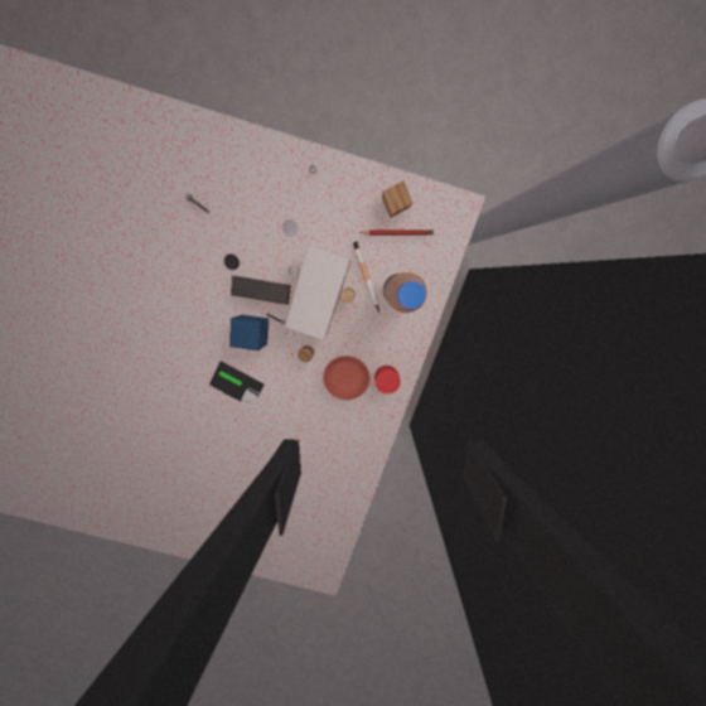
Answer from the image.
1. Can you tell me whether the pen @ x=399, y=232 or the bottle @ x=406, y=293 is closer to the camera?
bottle
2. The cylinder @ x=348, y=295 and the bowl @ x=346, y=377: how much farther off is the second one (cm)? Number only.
8.2
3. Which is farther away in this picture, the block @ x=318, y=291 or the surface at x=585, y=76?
surface at x=585, y=76
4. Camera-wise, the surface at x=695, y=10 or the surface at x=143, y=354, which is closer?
surface at x=143, y=354
